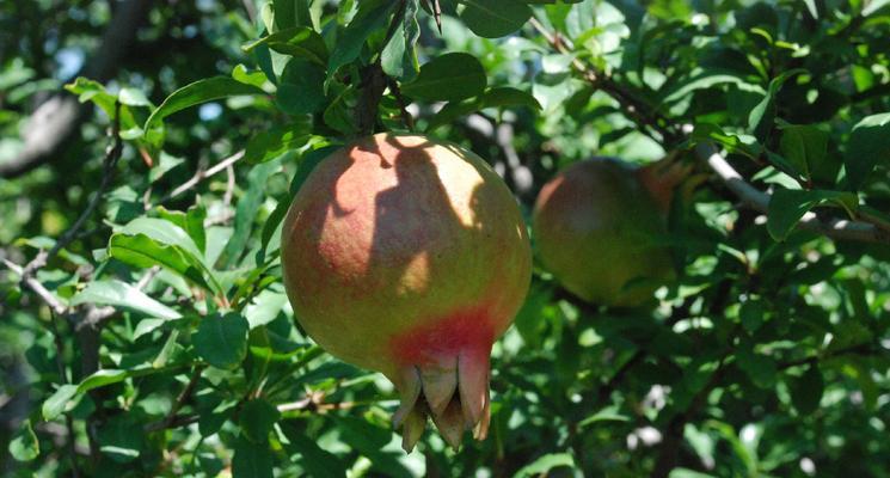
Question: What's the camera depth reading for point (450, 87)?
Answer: roughly 50.2 centimeters

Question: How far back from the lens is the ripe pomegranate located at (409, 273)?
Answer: roughly 43.1 centimeters

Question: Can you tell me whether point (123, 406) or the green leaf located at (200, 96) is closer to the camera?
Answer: the green leaf located at (200, 96)

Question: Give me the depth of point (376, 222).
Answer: roughly 43.7 centimeters

